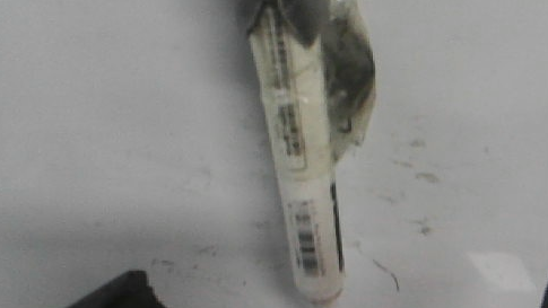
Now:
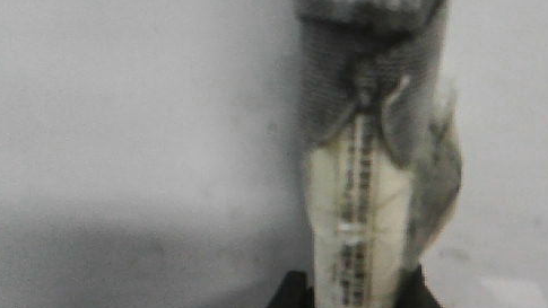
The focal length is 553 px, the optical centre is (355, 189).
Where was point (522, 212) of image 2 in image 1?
[468, 158]
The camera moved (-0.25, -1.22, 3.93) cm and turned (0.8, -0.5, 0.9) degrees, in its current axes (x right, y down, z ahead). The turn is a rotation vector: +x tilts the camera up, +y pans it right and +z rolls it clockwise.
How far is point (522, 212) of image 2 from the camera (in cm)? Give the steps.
In image 1: (468, 158)
Lens distortion: small
With the camera's turn undone = (468, 158) rotated by (-0.8, 0.5, -0.9) degrees = (473, 164)
Disparity in x = 473 - 522 = -49 px
Pixels from centre = 473 - 355 = 118 px
Depth = (focal length * move right - pixels from centre * move ahead) / disparity = (553 * (-0.25) - 118 * 3.93) / (-49) = (-138.25 - 463.74) / (-49) = -601.99 / (-49) = 12.3 cm
